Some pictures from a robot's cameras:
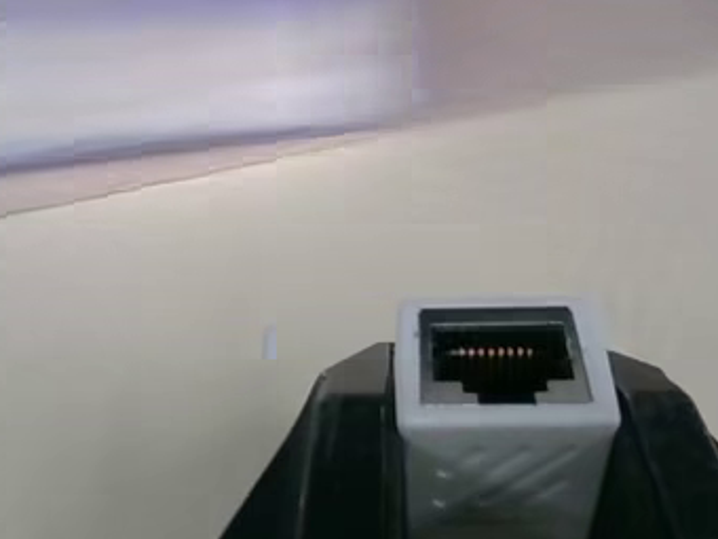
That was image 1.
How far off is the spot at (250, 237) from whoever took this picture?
0.149 m.

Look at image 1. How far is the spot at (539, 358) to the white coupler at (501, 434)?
0.010 m.

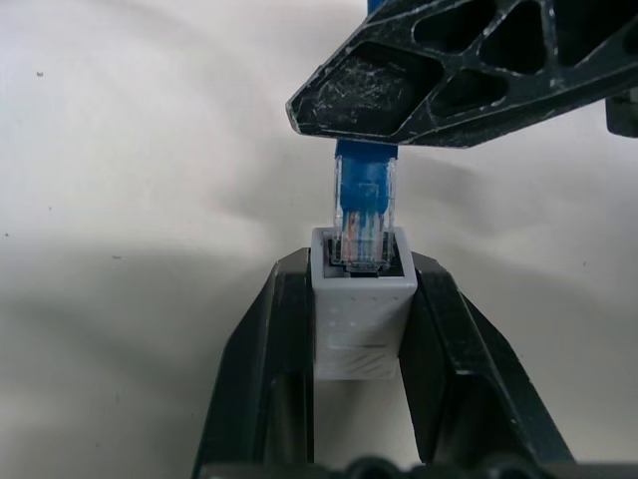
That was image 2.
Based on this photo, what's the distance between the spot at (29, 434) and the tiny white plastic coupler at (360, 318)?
0.075 m.

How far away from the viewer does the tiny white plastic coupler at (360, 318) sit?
0.080 m.

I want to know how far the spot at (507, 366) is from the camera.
0.063 m.

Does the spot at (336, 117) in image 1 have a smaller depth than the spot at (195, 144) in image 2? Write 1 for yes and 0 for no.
0

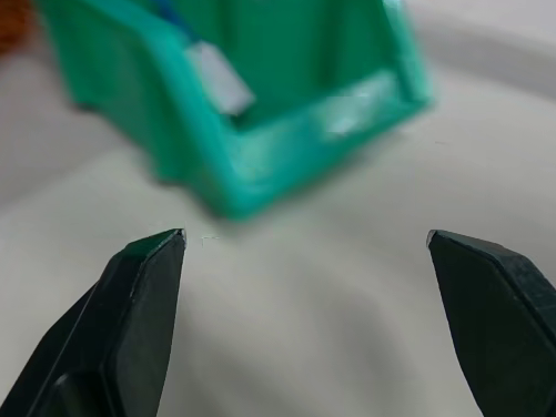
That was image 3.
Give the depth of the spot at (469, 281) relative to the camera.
0.085 m.

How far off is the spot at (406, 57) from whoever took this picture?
0.198 m.

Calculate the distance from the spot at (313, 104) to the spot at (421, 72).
0.058 m.

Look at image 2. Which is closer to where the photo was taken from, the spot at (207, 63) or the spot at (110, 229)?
The spot at (110, 229).

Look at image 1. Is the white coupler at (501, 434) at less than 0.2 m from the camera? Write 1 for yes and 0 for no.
1

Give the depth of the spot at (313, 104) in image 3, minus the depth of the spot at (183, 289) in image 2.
0.074 m.

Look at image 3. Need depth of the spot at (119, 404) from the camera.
0.061 m.

